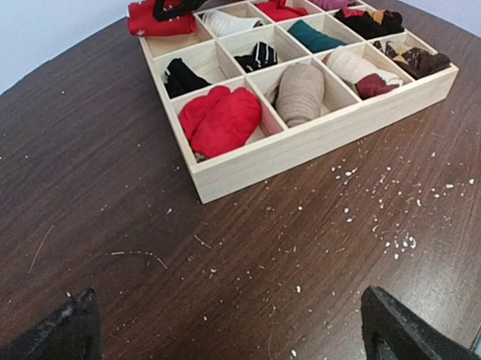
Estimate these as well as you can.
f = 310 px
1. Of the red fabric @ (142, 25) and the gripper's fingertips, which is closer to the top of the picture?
the red fabric @ (142, 25)
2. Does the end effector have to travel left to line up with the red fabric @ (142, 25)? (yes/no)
yes
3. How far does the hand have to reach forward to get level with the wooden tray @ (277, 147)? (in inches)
7 inches
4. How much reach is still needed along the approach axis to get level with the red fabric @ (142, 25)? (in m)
0.33 metres
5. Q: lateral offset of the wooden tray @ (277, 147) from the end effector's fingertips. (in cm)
4 centimetres right
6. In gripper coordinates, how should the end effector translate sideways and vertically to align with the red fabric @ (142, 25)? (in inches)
5 inches left; 3 inches up
